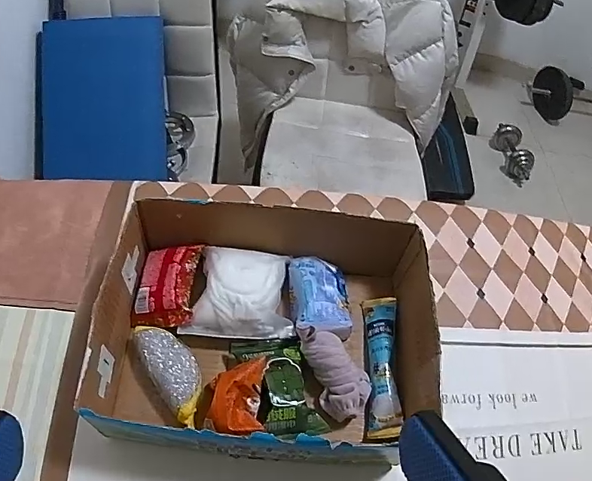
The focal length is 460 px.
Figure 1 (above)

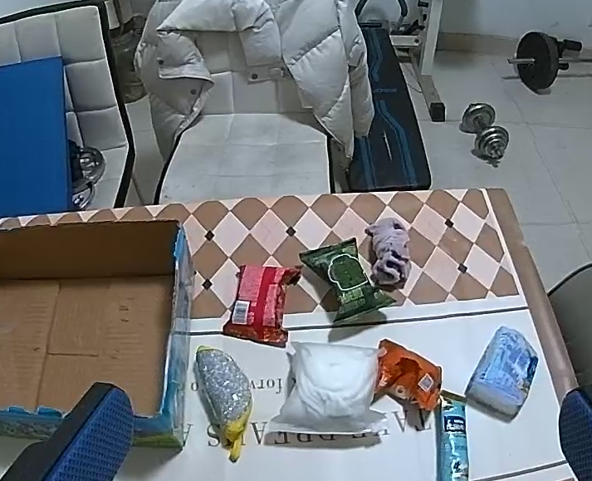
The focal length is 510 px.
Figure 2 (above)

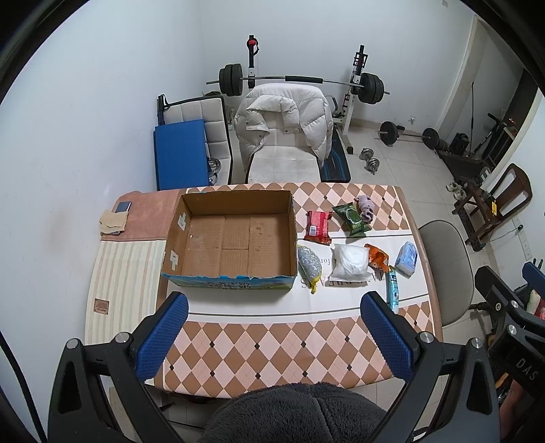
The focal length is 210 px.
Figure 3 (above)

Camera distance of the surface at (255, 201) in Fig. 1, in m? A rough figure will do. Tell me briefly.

0.65 m.

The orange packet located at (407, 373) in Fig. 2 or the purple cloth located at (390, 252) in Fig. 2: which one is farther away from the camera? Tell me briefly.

It's the purple cloth.

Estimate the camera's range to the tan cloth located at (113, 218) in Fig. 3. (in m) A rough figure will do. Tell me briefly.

Around 0.64 m.

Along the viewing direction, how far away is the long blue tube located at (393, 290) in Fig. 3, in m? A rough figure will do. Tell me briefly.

0.52 m or so.

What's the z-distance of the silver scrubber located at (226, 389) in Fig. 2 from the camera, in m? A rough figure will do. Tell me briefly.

0.56 m or so.

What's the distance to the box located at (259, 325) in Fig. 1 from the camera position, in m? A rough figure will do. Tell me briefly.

It's about 0.50 m away.

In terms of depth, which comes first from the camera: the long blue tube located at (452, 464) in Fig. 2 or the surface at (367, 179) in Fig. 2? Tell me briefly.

The long blue tube located at (452, 464) in Fig. 2, I think.

